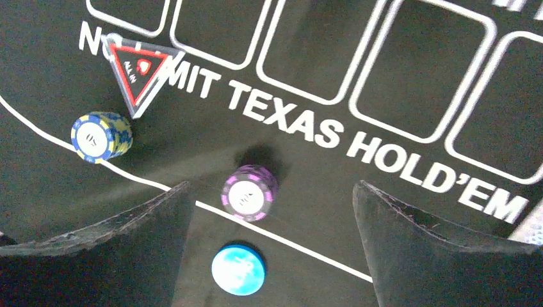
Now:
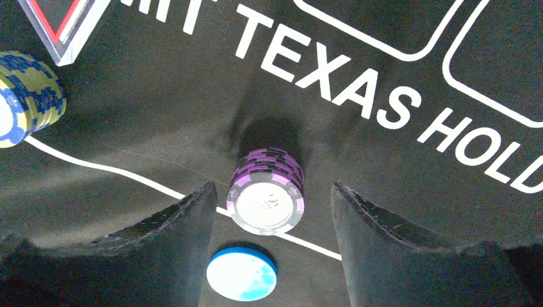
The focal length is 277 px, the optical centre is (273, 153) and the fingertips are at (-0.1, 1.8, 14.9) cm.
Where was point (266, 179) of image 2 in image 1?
[245, 178]
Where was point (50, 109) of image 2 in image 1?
[125, 142]
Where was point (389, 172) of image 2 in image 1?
[334, 178]
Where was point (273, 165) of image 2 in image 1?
[251, 171]
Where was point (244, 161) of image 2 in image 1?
[235, 172]
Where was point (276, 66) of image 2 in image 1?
[253, 113]
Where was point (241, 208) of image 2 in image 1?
[231, 200]
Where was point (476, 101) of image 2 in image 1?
[378, 127]
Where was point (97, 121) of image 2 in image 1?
[149, 151]
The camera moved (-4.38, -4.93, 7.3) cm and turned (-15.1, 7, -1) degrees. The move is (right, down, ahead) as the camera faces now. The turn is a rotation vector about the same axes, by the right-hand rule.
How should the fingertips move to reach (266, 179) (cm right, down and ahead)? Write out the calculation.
Same point in image 1: (245, 178)
Lens distortion: small
With the camera's turn undone = (245, 178) rotated by (15.1, -7, 1) degrees = (210, 103)
Shift in y = 103 - 179 = -76 px
Pixels from centre = 103 - 153 = -50 px
Depth = (focal length * move down - pixels from centre * move ahead) / shift = (277 * (-4.93) - (-50) * 7.3) / (-76) = (-1365.61 - (-365)) / (-76) = -1000.61 / (-76) = 13.2 cm
Right of the camera = (x - centre x) * depth / focal length = (266 - 273) * 13.2 / 277 = -0.3 cm
Down from the camera = (y - centre y) * depth / focal length = (179 - 153) * 13.2 / 277 = 1.2 cm
From the fingertips = (right, down, depth) - fingertips = (-0.3, 1.2, 13.2) - (-0.1, 1.8, 14.9) = (-0.2, -0.6, -1.7) cm
Between the fingers? maybe
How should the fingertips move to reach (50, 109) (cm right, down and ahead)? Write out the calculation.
Same point in image 1: (125, 142)
Lens distortion: small
With the camera's turn undone = (125, 142) rotated by (15.1, -7, 1) degrees = (70, 59)
Shift in y = 59 - 109 = -50 px
Pixels from centre = 59 - 153 = -94 px
Depth = (focal length * move down - pixels from centre * move ahead) / shift = (277 * (-4.93) - (-94) * 7.3) / (-50) = (-1365.61 - (-686.2)) / (-50) = -679.41 / (-50) = 13.6 cm
Right of the camera ≈ -11.1 cm
Down from the camera ≈ -2.3 cm
From the fingertips = (right, down, depth) - fingertips = (-11.1, -2.3, 13.6) - (-0.1, 1.8, 14.9) = (-11.0, -4.1, -1.3) cm
Between the fingers? no
